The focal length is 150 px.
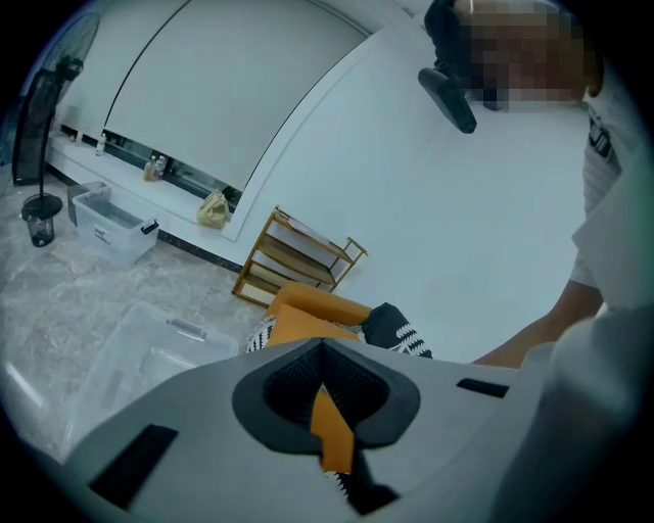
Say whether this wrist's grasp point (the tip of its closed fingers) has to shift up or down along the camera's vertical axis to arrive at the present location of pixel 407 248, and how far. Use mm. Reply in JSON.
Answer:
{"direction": "up", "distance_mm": 145}

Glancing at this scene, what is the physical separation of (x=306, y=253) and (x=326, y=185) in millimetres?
580

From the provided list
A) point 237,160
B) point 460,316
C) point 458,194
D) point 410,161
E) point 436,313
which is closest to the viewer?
point 460,316

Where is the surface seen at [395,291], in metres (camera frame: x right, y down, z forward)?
(0.457, 0.193, 0.945)

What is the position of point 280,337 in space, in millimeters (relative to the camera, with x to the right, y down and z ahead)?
(-155, 261, 492)

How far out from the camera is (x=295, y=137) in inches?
34.19

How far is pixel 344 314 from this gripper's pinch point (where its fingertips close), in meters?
0.724

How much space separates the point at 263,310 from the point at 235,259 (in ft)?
1.561

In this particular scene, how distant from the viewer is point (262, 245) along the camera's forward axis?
962 mm

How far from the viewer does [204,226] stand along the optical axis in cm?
89.4

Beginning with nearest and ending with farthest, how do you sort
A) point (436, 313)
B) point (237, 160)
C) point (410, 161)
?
point (436, 313) < point (237, 160) < point (410, 161)

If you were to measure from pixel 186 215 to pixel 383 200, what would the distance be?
158.4cm

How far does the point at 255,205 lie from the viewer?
102.7 centimetres

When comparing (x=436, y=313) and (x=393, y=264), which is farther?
(x=393, y=264)

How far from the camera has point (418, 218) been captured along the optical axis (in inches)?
39.40

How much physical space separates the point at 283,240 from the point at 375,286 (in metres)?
0.790

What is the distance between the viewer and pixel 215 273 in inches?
42.41

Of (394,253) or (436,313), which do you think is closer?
(436,313)

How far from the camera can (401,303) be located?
88.1 cm

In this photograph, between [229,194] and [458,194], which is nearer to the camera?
[458,194]

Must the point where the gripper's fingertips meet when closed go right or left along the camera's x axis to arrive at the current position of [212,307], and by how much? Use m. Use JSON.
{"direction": "left", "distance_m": 0.726}

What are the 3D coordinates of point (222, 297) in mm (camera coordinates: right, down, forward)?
(-718, 250, 951)

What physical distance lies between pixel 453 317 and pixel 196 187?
2.048m

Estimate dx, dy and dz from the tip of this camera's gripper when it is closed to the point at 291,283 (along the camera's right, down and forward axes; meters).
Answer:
(-0.154, 0.040, 0.549)

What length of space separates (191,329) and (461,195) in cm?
159.2

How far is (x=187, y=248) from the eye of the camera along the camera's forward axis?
1003 millimetres

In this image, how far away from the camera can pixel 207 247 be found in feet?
3.477
